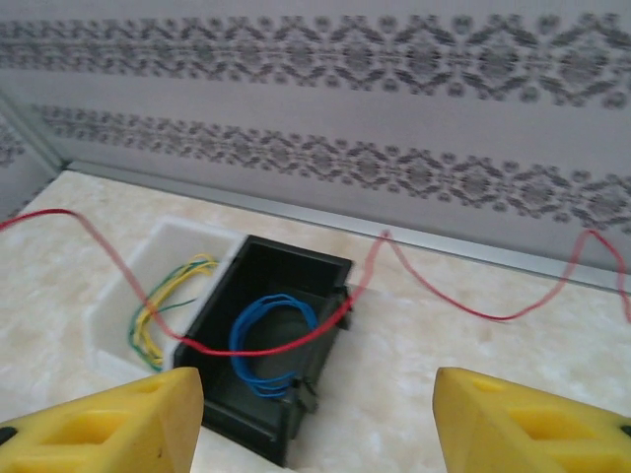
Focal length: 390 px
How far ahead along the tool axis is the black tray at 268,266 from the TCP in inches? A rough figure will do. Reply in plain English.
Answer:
The black tray at 268,266 lies ahead of the gripper tips, along the gripper axis, by 12 inches.
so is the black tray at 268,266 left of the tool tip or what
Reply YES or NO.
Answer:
YES.
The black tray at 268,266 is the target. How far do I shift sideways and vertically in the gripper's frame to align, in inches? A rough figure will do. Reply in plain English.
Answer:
To line the gripper up with the black tray at 268,266 in its own frame, it should move 2 inches to the left and 5 inches down.
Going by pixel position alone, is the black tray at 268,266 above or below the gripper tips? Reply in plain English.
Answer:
The black tray at 268,266 appears above the gripper tips in the camera image.
